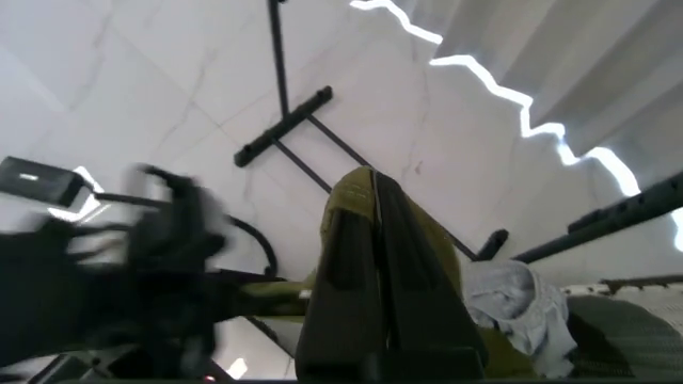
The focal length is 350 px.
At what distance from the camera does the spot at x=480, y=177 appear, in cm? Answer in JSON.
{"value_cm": 109.7}
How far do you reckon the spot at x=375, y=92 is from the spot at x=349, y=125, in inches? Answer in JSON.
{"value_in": 6.8}
